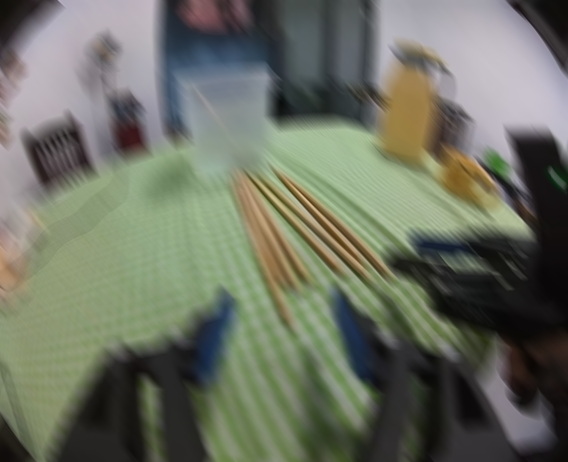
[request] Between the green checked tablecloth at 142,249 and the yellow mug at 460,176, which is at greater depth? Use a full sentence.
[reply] Of the green checked tablecloth at 142,249 and the yellow mug at 460,176, the camera is farther from the yellow mug.
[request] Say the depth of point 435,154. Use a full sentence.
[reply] The z-distance from the camera to point 435,154 is 167.0 cm.
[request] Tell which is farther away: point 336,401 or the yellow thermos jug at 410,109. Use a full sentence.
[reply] As for point 336,401 and the yellow thermos jug at 410,109, the farther away is the yellow thermos jug at 410,109.
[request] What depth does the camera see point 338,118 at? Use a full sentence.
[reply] Looking through the camera, point 338,118 is about 235.7 cm away.
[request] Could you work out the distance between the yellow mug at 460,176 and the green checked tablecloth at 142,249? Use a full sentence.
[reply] The 3D distance between the yellow mug at 460,176 and the green checked tablecloth at 142,249 comes to 51.6 cm.
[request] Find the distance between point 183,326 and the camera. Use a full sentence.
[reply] Measured from the camera, point 183,326 is 14.1 cm away.
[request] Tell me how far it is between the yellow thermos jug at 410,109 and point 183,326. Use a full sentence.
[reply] As the crow flies, the yellow thermos jug at 410,109 to point 183,326 is 56.6 cm.
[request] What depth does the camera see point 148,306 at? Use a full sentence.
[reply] The camera sees point 148,306 at a depth of 15.2 cm.
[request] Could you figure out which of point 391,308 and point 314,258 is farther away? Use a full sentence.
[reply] For point 391,308 versus point 314,258, the deeper object is point 314,258.
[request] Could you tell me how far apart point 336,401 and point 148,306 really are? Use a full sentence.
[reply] Between point 336,401 and point 148,306, the distance is 16.0 cm.
